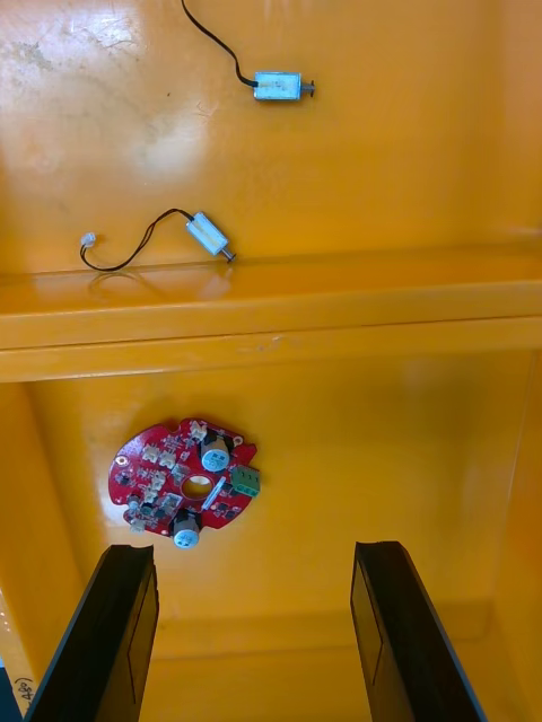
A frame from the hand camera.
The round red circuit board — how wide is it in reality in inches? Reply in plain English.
In reality, the round red circuit board is 3.7 in wide.
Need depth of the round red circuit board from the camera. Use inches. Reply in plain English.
The range from the camera to the round red circuit board is 10.7 in.
